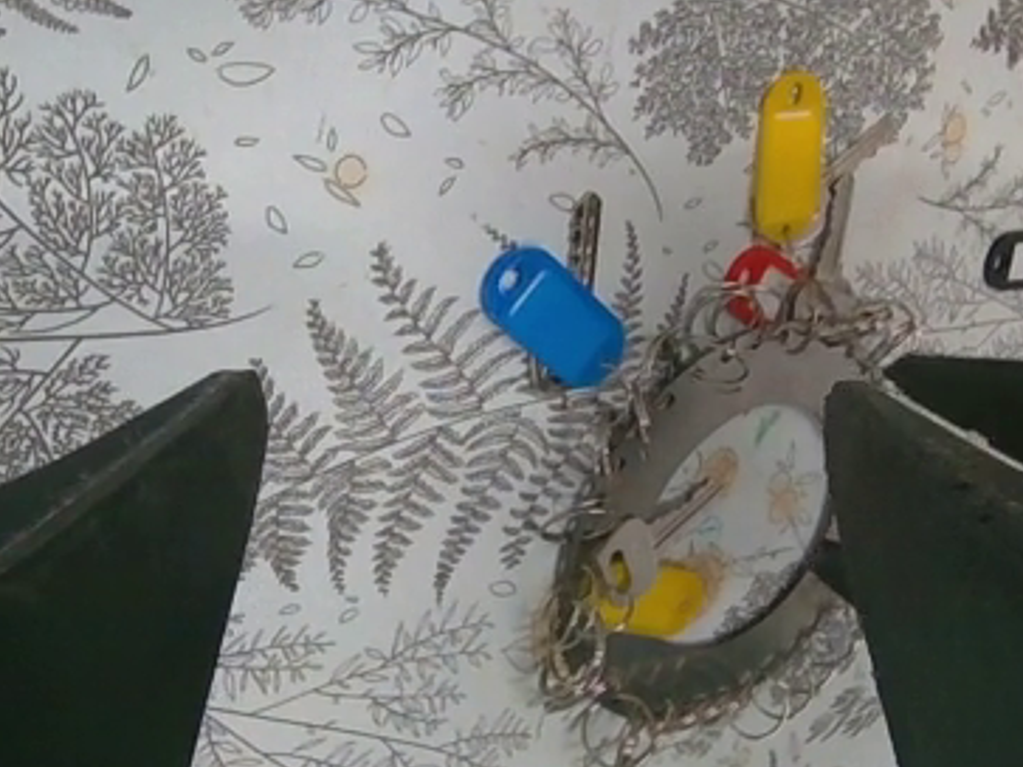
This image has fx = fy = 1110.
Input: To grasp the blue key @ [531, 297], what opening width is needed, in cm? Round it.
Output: 2 centimeters wide.
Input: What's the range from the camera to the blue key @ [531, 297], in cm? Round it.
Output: Roughly 27 centimeters from the viewpoint.
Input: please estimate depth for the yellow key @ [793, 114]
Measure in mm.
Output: 308 millimeters from the camera.
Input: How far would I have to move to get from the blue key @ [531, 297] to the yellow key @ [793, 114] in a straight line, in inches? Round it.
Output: My estimate is 4 inches.
